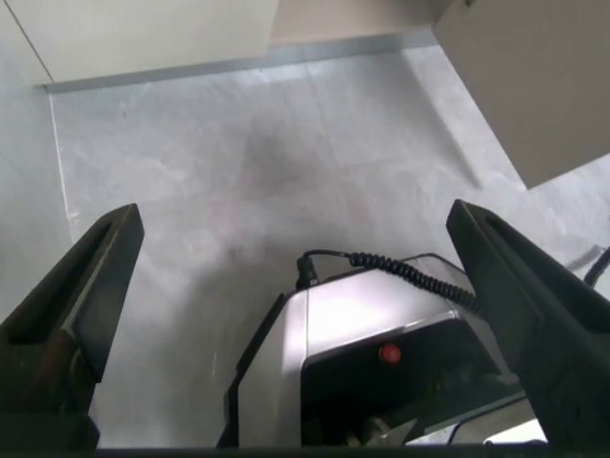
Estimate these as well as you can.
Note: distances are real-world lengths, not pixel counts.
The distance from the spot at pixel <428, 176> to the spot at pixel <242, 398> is 66.6 cm.
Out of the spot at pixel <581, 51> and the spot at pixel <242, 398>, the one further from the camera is the spot at pixel <581, 51>.
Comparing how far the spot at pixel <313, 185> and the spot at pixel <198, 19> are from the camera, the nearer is the spot at pixel <198, 19>.
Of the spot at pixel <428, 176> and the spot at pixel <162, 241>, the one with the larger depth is the spot at pixel <428, 176>.
